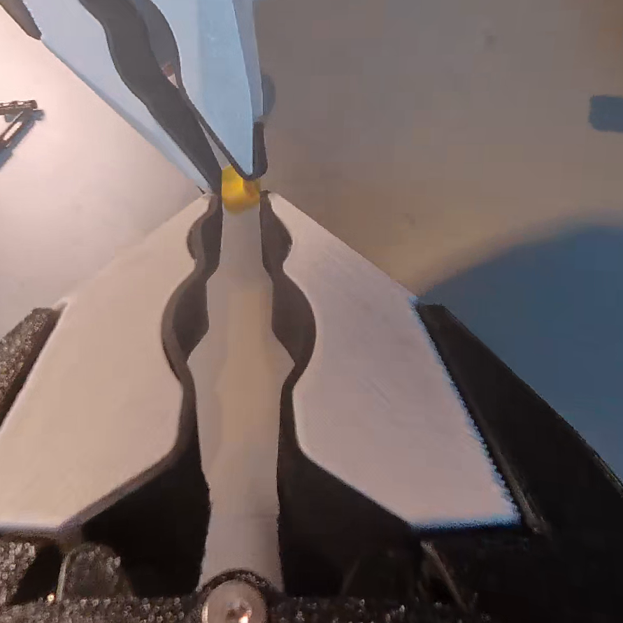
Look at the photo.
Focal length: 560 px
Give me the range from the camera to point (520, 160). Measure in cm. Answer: approximately 18.2 centimeters
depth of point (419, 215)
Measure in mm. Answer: approximately 180 millimeters
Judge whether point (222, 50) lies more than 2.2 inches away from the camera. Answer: yes
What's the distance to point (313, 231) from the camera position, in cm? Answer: approximately 11.7 centimeters
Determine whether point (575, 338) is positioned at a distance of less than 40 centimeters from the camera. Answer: yes
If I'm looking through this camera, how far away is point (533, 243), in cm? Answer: approximately 17.4 centimeters
